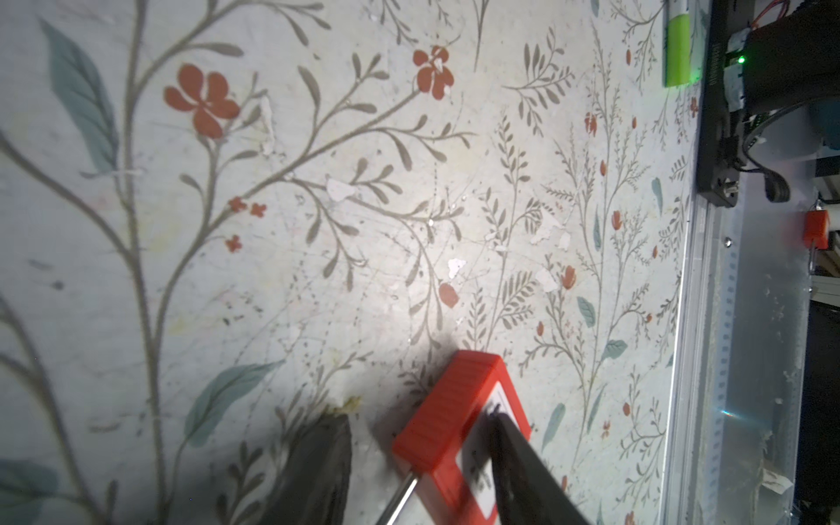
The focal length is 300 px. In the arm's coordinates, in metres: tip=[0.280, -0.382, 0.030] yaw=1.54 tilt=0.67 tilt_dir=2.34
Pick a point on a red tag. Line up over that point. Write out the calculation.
Red tag: pixel (447, 409)
Where the gripper would land: (417, 433)
Offset right in the image ≈ 0.008 m
Offset up in the image ≈ 0.007 m
Image right, in the arm's axes = (cos(yaw), sin(yaw)) = (cos(1.54), sin(1.54)) = (0.031, 1.000)
Image up, in the arm's axes = (-sin(yaw), cos(yaw)) = (-1.000, 0.031)
Move = offset right · image right + offset up · image up = 0.008 · (0.031, 1.000) + 0.007 · (-1.000, 0.031) = (-0.007, 0.008) m
Goal = tip + move = (0.280, -0.382) + (-0.007, 0.008) = (0.273, -0.374) m
Length of the move = √((-0.007)² + 0.008²) = 0.011 m
Lined up to begin with (within 0.02 m)? 0.011 < 0.02, so yes
